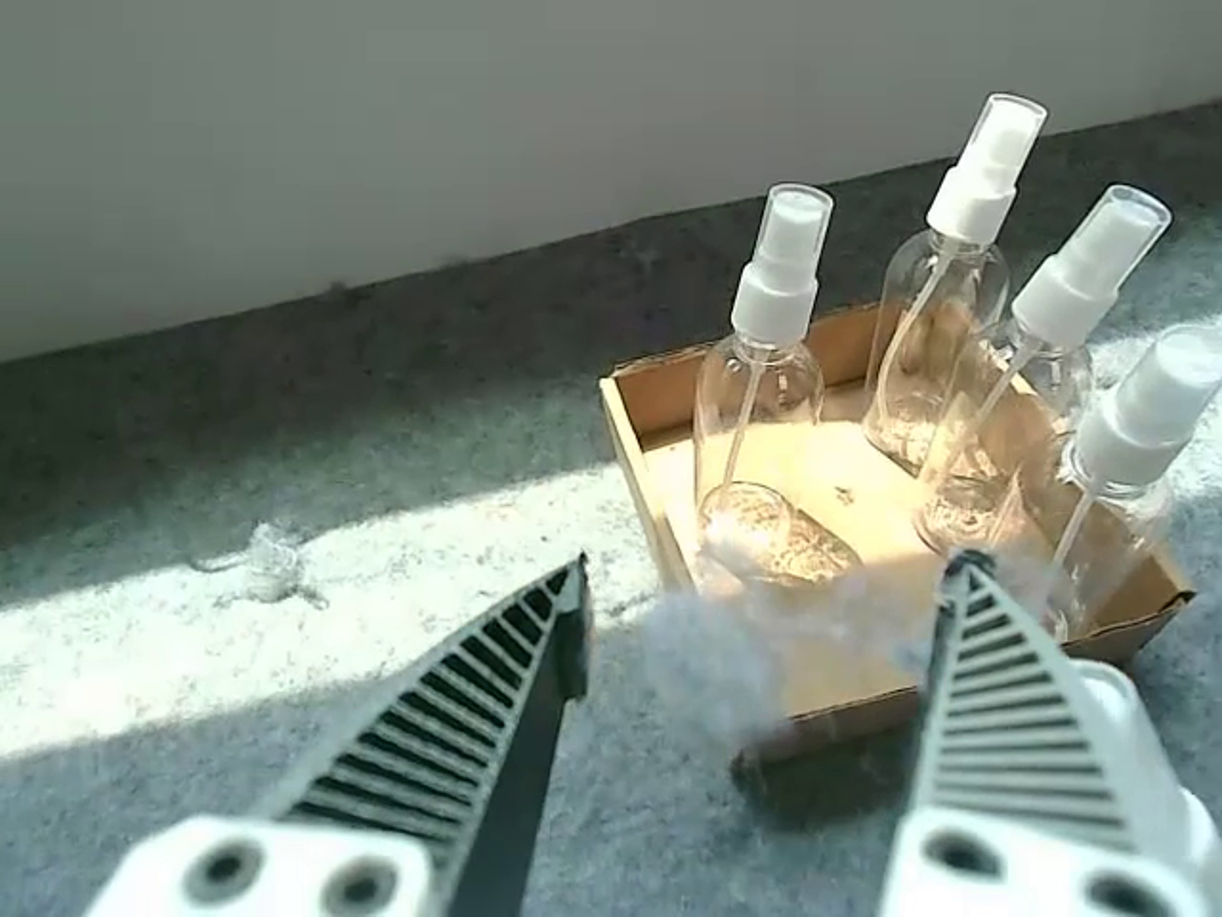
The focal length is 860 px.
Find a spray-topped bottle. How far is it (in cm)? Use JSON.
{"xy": [1083, 511], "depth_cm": 23.7}
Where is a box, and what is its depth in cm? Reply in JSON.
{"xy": [816, 679], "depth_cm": 29.5}
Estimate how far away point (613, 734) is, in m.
0.294
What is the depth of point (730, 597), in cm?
31.3
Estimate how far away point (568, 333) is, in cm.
41.5
